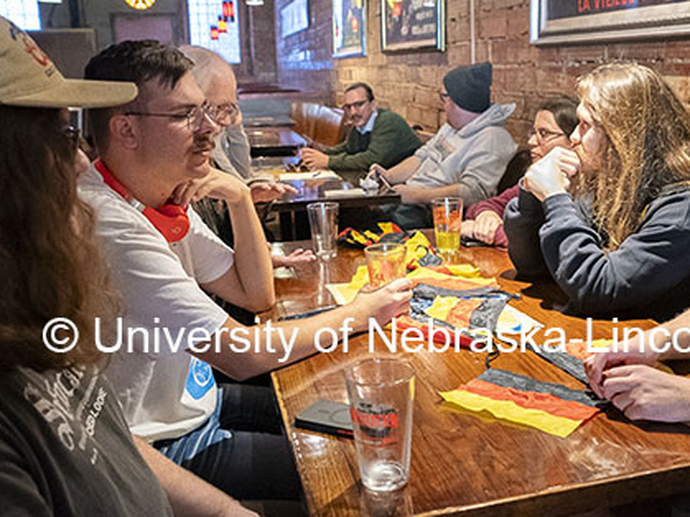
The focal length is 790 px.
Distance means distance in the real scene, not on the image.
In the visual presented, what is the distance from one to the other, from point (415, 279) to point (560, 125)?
1.03 metres

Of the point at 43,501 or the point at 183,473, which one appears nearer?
the point at 43,501

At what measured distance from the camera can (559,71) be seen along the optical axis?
11.5ft

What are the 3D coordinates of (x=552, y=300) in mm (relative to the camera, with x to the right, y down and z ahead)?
(515, 106, 1927)

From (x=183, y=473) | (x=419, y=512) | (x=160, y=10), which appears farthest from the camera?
(x=160, y=10)

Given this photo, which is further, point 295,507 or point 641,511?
point 641,511

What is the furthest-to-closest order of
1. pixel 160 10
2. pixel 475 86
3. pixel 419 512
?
1. pixel 160 10
2. pixel 475 86
3. pixel 419 512

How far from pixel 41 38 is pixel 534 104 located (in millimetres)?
5433

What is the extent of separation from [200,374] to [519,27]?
8.93 ft

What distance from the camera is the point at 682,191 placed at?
6.12 feet

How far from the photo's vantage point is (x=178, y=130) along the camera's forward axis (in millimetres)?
1825

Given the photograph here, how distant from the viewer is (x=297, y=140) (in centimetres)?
695

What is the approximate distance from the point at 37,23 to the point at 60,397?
15.4 meters

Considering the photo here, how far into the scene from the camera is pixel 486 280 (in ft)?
6.92

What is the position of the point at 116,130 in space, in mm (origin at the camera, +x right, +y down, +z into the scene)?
(-499, -274, 1807)

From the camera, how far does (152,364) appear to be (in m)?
1.62

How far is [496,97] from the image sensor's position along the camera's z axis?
4286 millimetres

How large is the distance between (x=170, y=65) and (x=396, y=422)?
1110 millimetres

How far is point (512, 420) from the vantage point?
48.6 inches

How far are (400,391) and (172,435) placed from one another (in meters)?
0.80

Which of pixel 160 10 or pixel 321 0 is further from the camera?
pixel 160 10

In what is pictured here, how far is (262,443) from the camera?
175 cm

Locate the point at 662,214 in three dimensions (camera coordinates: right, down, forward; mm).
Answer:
(751, -100, 1844)
